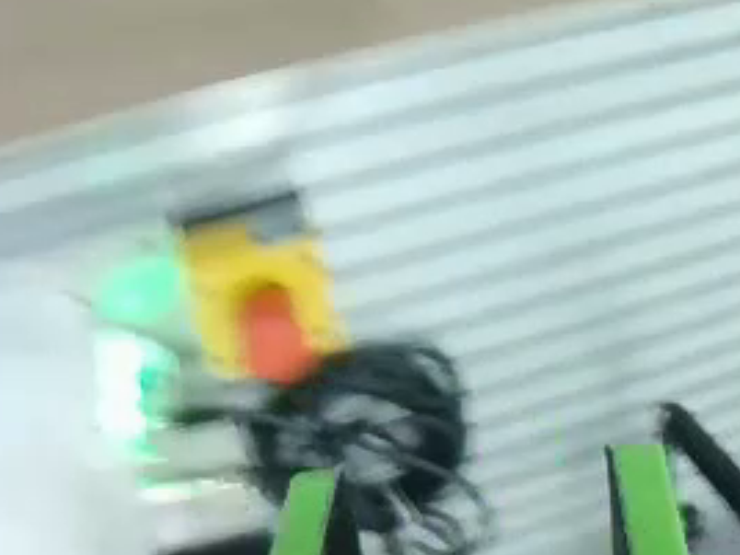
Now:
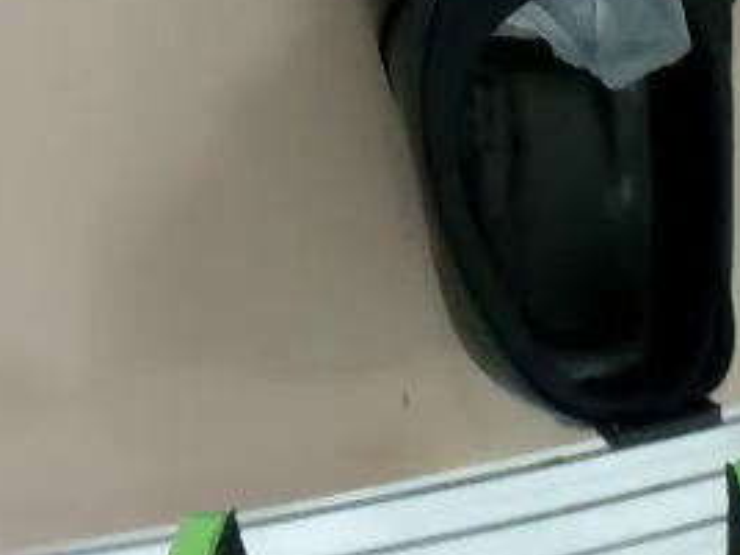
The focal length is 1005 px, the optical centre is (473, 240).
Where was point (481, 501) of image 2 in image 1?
[695, 69]
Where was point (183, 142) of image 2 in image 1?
out of view
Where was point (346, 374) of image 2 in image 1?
out of view
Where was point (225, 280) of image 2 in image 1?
out of view
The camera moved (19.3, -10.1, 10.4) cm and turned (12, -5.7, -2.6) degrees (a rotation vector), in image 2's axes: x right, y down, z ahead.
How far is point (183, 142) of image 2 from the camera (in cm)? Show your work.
Same point in image 1: out of view, so can't triangulate
Depth ≈ 26.7 cm
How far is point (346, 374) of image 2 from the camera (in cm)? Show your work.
Same point in image 1: out of view, so can't triangulate
Depth ≈ 29.7 cm
